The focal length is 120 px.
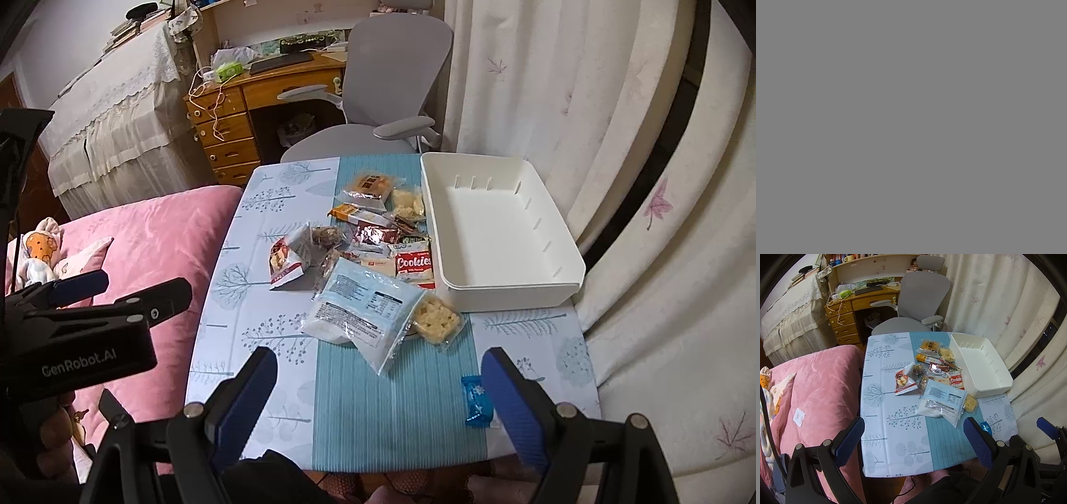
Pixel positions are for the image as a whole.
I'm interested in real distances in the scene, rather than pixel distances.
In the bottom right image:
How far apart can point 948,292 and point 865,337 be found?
1274 mm

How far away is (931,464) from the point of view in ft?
1.03

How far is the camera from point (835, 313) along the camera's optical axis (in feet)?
3.11

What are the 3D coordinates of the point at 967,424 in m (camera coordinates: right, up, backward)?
(0.053, -0.039, -0.102)

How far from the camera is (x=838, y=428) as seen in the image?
1.574ft

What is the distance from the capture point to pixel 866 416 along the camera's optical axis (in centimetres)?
38.4

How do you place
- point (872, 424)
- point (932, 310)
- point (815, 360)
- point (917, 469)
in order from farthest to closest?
point (932, 310) > point (815, 360) > point (872, 424) > point (917, 469)

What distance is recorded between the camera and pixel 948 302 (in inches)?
28.82

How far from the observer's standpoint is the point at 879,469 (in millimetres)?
293

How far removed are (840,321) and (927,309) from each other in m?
1.00

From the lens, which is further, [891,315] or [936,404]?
[891,315]

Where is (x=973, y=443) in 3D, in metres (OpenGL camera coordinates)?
(0.054, -0.052, -0.085)

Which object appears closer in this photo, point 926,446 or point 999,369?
point 926,446

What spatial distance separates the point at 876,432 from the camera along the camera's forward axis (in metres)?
0.36

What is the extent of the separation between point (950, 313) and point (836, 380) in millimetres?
913

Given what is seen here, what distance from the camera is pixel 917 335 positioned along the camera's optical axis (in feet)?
2.06

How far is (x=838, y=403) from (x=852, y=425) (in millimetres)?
580
